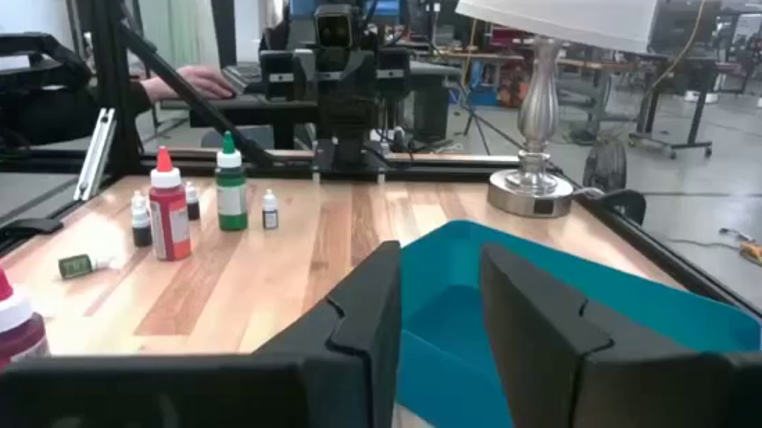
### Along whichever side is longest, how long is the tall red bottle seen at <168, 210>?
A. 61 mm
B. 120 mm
B

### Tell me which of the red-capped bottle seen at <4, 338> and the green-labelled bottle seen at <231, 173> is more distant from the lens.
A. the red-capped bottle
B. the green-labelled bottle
B

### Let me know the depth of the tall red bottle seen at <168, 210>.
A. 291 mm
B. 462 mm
B

